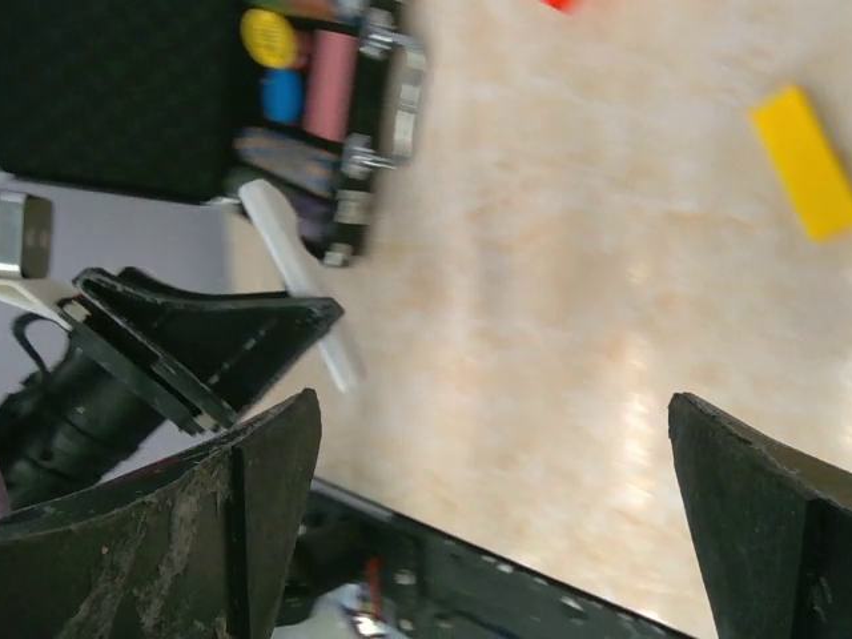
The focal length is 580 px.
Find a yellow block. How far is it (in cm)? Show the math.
Position in the image: (784, 120)
Endpoints: (772, 96), (839, 231)
Span in pixels = √((839 − 772)² + (231 − 96)²) = 151 px
Physical span ≈ 7.5 cm
Depth = focal length × physical span / span in pixels = 580 × 7.5 / 151 = 28.8 cm
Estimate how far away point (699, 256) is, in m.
0.33
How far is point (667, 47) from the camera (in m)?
0.33
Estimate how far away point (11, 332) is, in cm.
60.4
